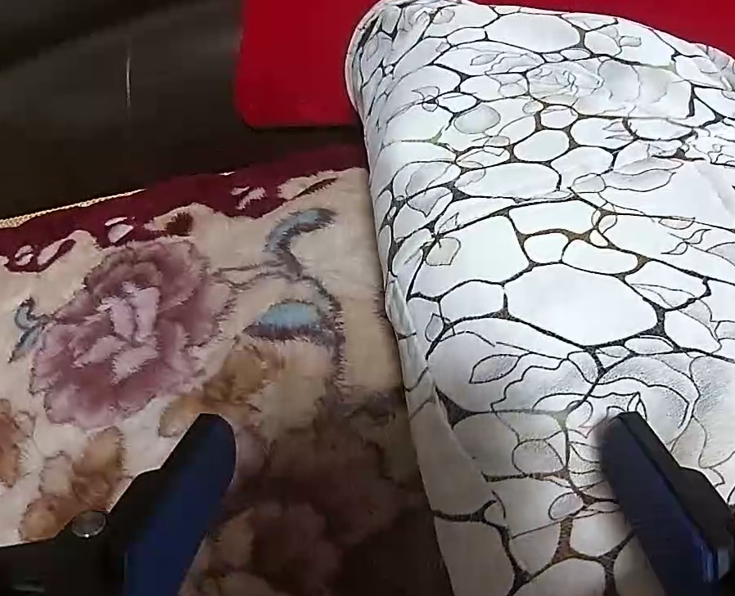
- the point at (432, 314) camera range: 13.4 cm.
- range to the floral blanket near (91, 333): 24.4 cm.
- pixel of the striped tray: Not visible.
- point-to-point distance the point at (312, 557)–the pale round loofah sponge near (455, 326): Pale round loofah sponge not found.
